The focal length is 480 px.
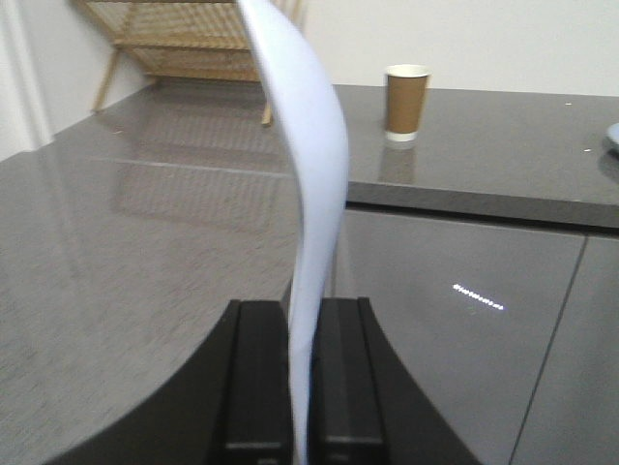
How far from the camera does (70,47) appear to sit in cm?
103.7

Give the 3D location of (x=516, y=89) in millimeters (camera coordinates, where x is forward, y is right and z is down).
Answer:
(1222, 552, -311)

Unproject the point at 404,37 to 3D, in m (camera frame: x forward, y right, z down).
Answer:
(1.227, 0.269, -0.447)

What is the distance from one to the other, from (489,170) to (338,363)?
2.656ft

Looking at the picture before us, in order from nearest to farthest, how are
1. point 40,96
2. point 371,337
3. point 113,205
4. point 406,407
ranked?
point 406,407
point 371,337
point 113,205
point 40,96

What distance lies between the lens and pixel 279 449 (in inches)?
2.97

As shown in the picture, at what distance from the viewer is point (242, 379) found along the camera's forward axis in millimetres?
90

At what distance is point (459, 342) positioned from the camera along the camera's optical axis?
3.035 ft

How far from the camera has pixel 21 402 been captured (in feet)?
1.421

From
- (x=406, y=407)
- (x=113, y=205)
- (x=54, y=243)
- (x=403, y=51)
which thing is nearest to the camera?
(x=406, y=407)

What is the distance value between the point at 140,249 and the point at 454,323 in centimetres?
59.0

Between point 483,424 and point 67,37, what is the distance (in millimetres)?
1174

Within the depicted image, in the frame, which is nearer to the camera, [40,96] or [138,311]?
[138,311]

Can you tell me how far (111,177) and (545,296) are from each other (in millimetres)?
780

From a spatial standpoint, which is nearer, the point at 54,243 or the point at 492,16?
the point at 54,243

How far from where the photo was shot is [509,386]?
93.8 cm

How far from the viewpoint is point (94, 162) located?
0.898m

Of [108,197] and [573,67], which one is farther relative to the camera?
[573,67]

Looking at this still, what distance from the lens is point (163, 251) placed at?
0.642 meters

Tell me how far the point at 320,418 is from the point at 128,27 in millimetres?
1190

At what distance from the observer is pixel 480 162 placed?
0.854 m

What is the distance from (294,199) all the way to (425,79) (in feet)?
1.120

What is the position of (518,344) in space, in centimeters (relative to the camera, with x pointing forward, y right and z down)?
(89.3, 40.6, 24.4)
